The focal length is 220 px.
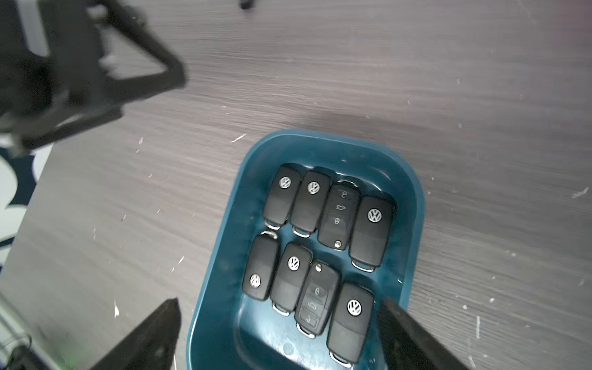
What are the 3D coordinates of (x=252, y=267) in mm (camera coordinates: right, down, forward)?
(-49, 84, 246)

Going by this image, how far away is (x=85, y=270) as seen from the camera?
1.156 ft

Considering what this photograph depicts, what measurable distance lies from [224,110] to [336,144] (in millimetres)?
203

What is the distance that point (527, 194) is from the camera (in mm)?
210

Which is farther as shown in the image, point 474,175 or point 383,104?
point 383,104

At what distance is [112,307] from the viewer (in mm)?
322

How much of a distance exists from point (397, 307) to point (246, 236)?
7.33 inches

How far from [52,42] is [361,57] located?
281 millimetres

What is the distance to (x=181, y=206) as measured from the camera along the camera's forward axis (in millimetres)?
320

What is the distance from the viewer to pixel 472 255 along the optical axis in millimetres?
213

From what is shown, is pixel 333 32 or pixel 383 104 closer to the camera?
pixel 383 104

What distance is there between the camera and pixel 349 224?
226 mm

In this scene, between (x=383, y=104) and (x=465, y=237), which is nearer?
(x=465, y=237)

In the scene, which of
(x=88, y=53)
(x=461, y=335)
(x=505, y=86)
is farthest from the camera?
(x=505, y=86)

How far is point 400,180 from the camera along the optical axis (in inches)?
7.71

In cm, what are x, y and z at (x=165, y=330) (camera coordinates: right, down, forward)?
(-4.8, 5.0, 8.1)

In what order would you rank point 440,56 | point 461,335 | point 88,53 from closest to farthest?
point 88,53, point 461,335, point 440,56

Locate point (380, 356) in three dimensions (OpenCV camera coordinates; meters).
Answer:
(0.069, 0.131, 0.188)

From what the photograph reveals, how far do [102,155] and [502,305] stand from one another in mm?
584

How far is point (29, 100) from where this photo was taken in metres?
0.09

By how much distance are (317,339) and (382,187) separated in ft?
0.53

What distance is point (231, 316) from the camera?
0.24 m

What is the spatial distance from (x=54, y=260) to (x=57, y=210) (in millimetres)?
87
